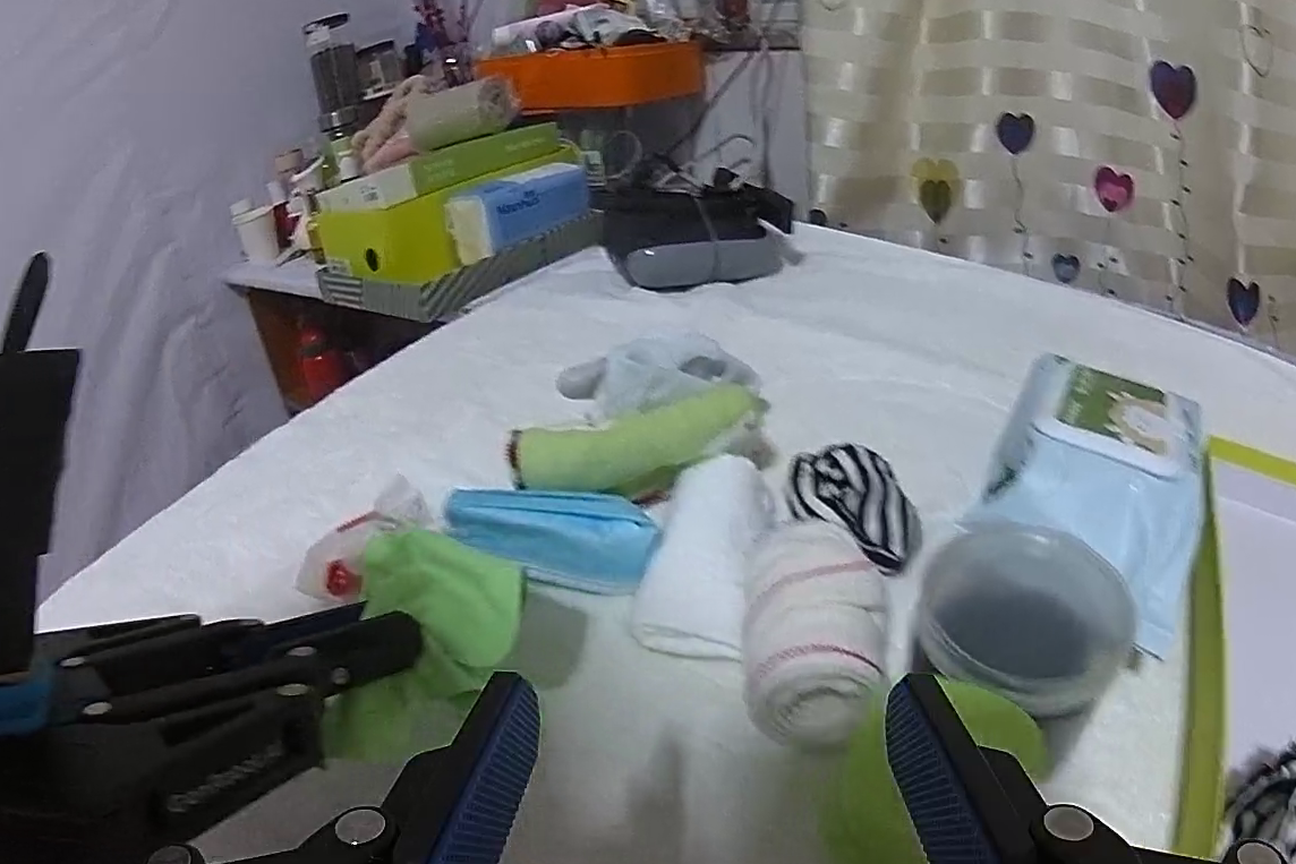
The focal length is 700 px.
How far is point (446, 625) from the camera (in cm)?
20.8
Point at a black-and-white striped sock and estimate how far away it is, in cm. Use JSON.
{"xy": [845, 484], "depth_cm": 29.7}
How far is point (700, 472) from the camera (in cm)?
30.5
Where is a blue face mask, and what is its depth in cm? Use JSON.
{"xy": [574, 540], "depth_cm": 26.9}
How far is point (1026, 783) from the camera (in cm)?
8.3
